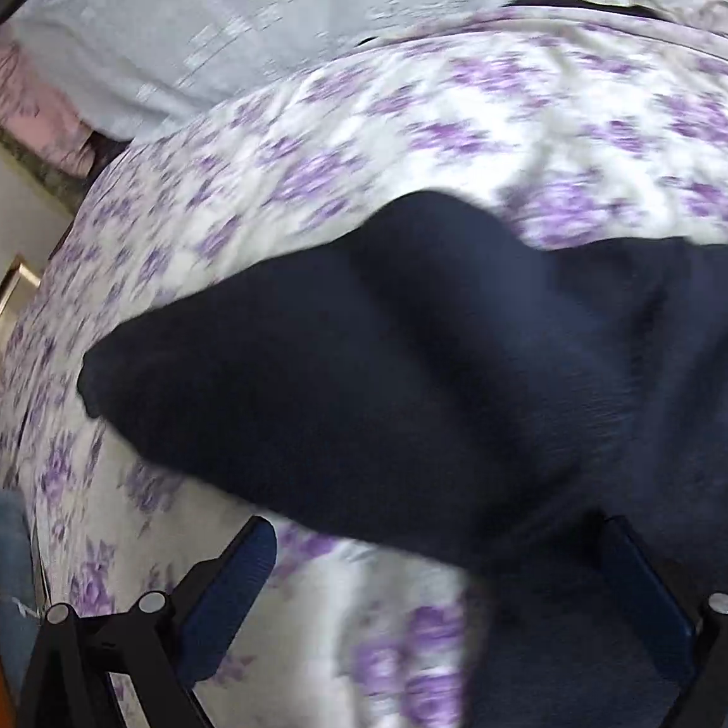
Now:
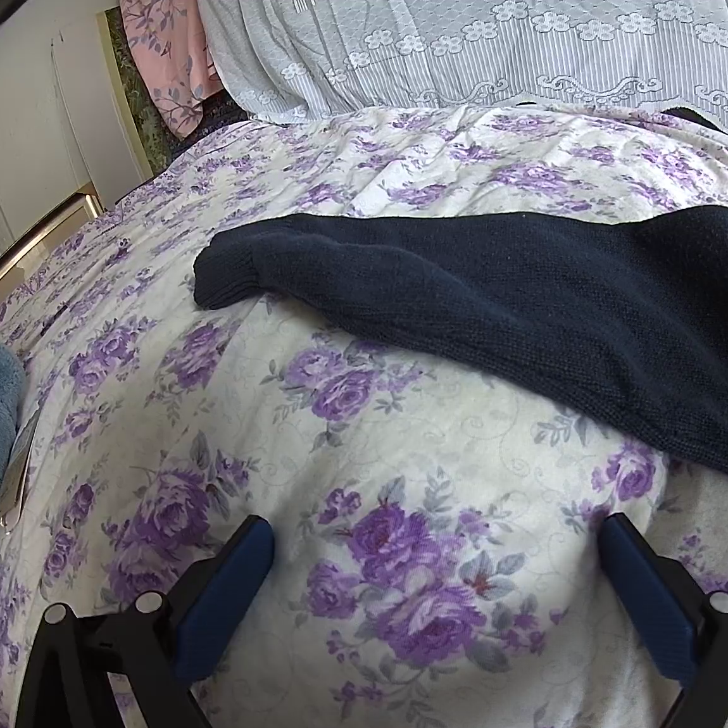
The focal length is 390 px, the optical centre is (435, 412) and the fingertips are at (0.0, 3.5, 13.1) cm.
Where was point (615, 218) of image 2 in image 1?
[363, 212]
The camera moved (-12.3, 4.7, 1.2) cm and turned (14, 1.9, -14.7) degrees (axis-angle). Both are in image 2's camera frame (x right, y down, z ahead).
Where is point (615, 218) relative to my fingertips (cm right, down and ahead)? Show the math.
Same point in image 1: (363, 212)
Lens distortion: too large to triangulate
Depth by eye ≈ 18.5 cm
Right of the camera ≈ 10.3 cm
Down from the camera ≈ -11.1 cm
Offset = (right, down, depth) - fingertips = (10.3, -11.1, 18.5) - (0.0, 3.5, 13.1) = (10.3, -14.6, 5.4) cm
Between the fingers? no
